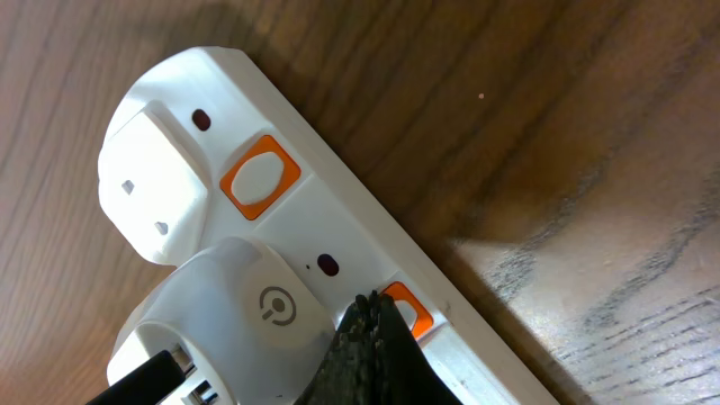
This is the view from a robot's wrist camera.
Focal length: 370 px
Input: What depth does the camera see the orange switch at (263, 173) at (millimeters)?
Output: ~102 millimeters
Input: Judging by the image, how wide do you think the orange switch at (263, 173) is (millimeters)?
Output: ~15 millimeters
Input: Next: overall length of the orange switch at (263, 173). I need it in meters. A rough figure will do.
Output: ~0.02 meters
